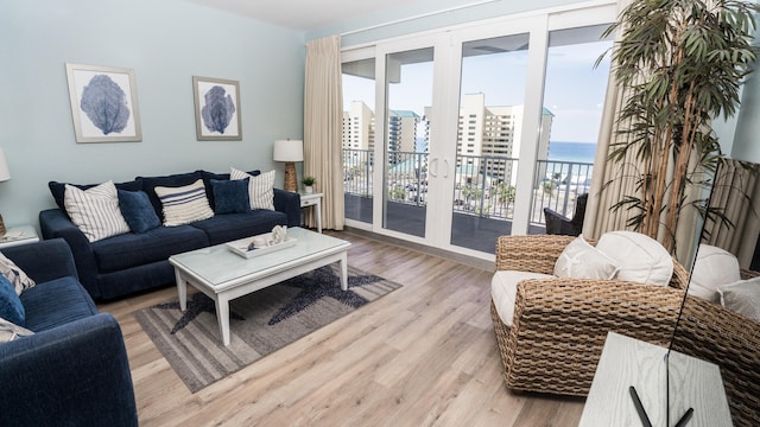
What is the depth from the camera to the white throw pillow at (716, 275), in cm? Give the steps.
Edges: (723, 249), (708, 300)
Physical size parallel to the image plane ≈ 13.8 cm
Size in pixels = √((723 - 708)² + (300 - 249)²) = 53 px
Focal length ≈ 360 px
Depth = focal length × physical size / size in pixels = 360 × 13.8 / 53 = 93.7 cm
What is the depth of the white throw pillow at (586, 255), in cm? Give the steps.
Edges: (554, 267), (619, 267)
Physical size parallel to the image plane ≈ 36.6 cm
Size in pixels = 619 - 554 = 65 px
Depth = focal length × physical size / size in pixels = 360 × 36.6 / 65 = 202.7 cm
